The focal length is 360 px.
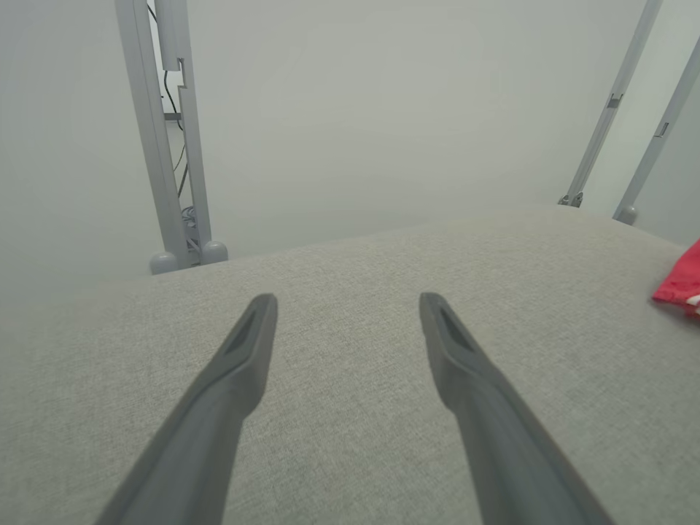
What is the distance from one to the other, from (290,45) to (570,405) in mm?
531

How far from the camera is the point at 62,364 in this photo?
0.654 feet

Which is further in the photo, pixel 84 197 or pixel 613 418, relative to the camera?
pixel 84 197

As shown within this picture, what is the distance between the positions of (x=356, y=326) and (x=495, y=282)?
143mm

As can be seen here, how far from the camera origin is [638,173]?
887 millimetres

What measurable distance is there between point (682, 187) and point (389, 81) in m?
0.793

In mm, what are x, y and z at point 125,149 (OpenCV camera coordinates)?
(-286, -144, 460)

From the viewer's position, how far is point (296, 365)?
0.205 metres

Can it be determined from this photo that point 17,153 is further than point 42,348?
Yes

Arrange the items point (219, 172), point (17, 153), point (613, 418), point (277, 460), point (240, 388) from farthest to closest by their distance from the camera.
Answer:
1. point (219, 172)
2. point (17, 153)
3. point (613, 418)
4. point (277, 460)
5. point (240, 388)

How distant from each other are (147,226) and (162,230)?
21 mm

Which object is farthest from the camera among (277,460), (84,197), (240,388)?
(84,197)

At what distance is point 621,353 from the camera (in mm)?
240

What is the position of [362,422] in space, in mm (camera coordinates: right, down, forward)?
(7, 80, 175)

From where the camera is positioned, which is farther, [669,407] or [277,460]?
[669,407]

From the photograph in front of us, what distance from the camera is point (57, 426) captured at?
16.3 centimetres

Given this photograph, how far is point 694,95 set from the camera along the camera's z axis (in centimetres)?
78.1

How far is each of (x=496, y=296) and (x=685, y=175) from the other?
0.909 meters

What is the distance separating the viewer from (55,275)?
48.5 centimetres

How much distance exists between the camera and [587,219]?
1.625ft

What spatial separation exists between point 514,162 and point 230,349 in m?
0.899

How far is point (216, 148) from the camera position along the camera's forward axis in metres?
0.522

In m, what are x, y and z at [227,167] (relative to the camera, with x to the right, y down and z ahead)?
(-0.182, -0.143, 0.543)
